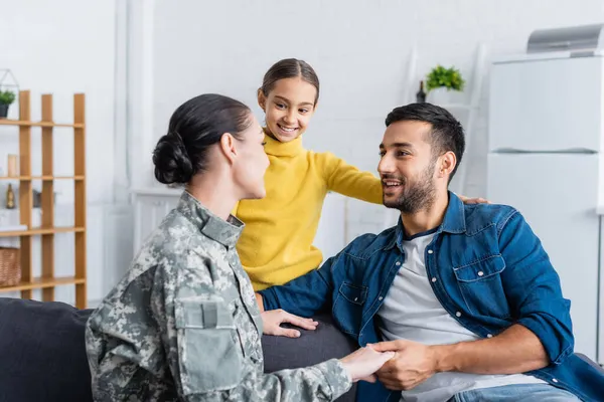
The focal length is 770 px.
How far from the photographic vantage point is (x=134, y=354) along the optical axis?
145cm

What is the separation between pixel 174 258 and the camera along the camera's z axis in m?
1.44

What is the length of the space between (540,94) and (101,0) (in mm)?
3468

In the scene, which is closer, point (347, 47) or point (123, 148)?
point (347, 47)

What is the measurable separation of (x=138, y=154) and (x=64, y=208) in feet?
2.30

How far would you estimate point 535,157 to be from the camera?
4.02m

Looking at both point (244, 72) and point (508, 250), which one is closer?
point (508, 250)

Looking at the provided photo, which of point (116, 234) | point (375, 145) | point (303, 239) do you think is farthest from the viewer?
point (116, 234)

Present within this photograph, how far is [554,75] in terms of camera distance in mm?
3938

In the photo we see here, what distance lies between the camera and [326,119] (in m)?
5.14

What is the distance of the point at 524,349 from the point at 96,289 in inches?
178

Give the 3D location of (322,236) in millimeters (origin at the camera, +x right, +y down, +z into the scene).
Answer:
(125, 216, 4660)

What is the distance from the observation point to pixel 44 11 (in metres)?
5.50

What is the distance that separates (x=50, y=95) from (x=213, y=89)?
1.18 m

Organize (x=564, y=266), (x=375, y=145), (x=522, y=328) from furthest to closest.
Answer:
(x=375, y=145)
(x=564, y=266)
(x=522, y=328)

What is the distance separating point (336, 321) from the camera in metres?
2.21

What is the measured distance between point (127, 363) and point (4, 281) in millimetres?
3764

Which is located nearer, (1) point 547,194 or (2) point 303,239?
(2) point 303,239

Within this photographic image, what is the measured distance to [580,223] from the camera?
391 cm

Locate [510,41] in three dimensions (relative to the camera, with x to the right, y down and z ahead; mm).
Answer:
(1205, -920, 4445)

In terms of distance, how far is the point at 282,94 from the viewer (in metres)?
2.51

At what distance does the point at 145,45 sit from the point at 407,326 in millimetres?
4383

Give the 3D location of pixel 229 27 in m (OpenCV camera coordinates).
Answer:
(-0.53, -1.26, 5.59)
